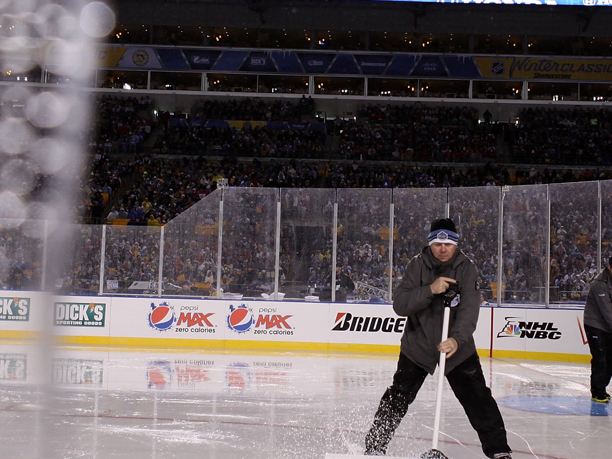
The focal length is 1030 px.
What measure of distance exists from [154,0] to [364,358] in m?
21.7

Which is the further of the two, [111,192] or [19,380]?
[111,192]

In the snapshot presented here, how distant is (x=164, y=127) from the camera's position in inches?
1476

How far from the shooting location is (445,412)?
1003 centimetres

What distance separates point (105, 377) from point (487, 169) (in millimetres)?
23946

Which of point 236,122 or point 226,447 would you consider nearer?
point 226,447

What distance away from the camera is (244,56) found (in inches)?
1503

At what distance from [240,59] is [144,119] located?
404 centimetres

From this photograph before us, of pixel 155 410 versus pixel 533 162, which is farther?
pixel 533 162

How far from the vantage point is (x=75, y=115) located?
1987 mm

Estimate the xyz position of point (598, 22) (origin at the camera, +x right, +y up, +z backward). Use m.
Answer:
(10.13, 7.18, -34.55)

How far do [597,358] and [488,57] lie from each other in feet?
91.0

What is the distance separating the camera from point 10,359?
16084mm

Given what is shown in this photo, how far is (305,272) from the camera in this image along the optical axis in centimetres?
1976

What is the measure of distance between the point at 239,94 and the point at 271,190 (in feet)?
62.7

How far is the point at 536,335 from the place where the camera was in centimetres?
1851

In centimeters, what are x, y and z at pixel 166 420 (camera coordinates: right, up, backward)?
(-116, -162, -922)

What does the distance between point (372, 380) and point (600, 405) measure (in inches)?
140

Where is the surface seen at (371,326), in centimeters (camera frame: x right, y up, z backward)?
(126, -181, -1954)

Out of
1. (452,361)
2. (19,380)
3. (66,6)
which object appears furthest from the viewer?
(19,380)

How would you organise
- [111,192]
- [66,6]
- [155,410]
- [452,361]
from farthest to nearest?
[111,192] → [155,410] → [452,361] → [66,6]

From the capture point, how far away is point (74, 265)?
19.6 metres

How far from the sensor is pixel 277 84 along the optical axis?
3880 cm
